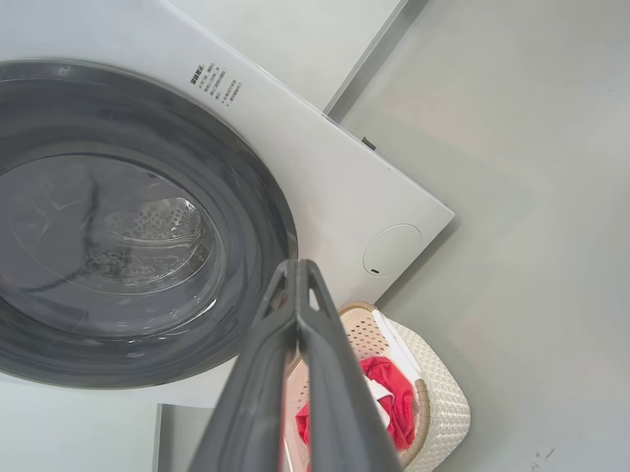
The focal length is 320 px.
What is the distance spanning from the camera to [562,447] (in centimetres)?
34.1

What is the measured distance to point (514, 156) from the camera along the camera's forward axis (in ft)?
1.786

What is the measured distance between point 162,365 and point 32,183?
321mm

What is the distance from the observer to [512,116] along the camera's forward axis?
580 millimetres

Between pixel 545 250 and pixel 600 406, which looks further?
pixel 545 250

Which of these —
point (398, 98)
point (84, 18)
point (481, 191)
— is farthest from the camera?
point (398, 98)

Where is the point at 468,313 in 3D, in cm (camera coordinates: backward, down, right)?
(-49.7, 12.2, 24.0)

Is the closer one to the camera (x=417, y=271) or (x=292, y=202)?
(x=292, y=202)

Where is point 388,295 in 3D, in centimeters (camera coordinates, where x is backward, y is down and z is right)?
(-64.8, 12.2, 14.8)

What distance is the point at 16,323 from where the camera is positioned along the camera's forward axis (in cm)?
42.1

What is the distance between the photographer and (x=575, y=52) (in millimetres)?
531

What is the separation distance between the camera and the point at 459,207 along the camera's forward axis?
0.594m

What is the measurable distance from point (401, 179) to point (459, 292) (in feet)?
0.686

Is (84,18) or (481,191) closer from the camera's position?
(84,18)

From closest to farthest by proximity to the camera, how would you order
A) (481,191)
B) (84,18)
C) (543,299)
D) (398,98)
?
1. (84,18)
2. (543,299)
3. (481,191)
4. (398,98)

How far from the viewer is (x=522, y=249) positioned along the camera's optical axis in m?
0.474

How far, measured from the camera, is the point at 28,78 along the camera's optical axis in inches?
11.34

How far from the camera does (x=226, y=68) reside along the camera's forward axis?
1.171 ft

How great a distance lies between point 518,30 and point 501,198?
376 millimetres

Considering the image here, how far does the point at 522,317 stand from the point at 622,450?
6.85 inches

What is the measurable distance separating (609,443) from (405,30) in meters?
1.120

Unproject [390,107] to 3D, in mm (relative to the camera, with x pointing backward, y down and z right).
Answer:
(-940, -360, 211)

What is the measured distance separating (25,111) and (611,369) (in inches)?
26.03
